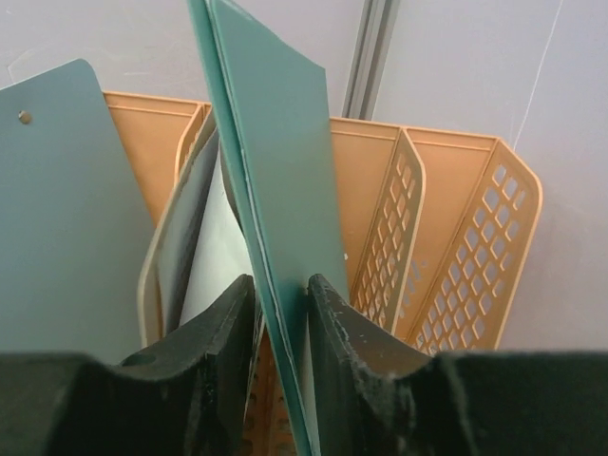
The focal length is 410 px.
Question: what is distance of the green folder at pixel (254,104) to the camera
(a) 3.5 cm (b) 11.1 cm (c) 2.0 cm (d) 6.3 cm
Answer: b

Question: Quick one: lateral offset from the jaws to the teal folder at pixel (13,235)?
(a) left: 15.0 cm (b) right: 15.0 cm
Answer: a

Question: How far left/right must the TCP travel to sit in line with the green folder at pixel (254,104)?
Answer: Left: 0.7 cm.

Question: What depth would a depth sensor at the camera report for the teal folder at pixel (13,235)?
(a) 12.7 cm (b) 41.2 cm (c) 22.8 cm
Answer: c

